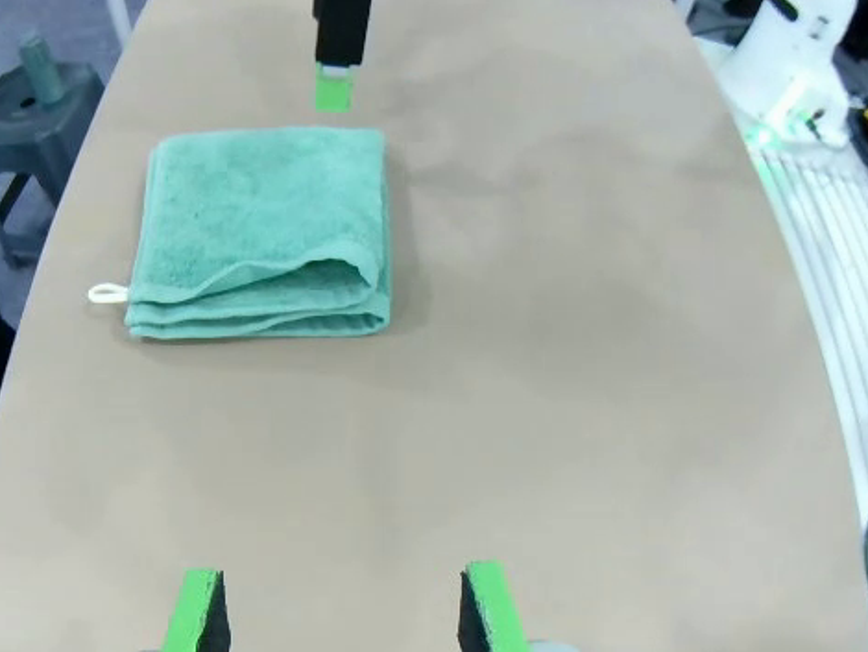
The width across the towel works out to 17.2 cm.
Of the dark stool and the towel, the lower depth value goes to the towel.
